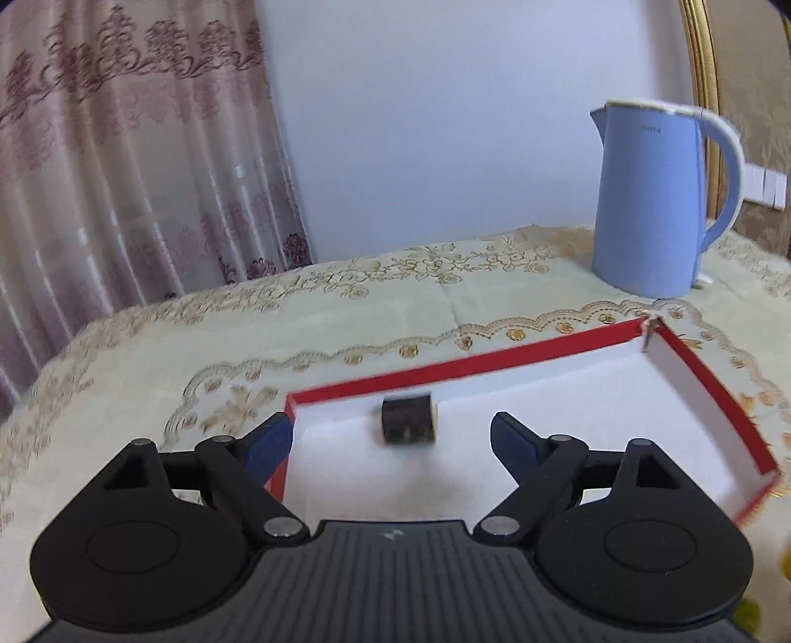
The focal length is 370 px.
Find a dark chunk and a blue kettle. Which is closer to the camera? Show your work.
Dark chunk: at (408, 418), depth ≈ 23.2 cm
Blue kettle: at (652, 235), depth ≈ 33.9 cm
Comparison: 23.2 < 33.9
Closer: dark chunk
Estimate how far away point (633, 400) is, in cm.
24.4
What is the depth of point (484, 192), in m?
1.068
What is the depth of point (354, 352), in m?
0.362
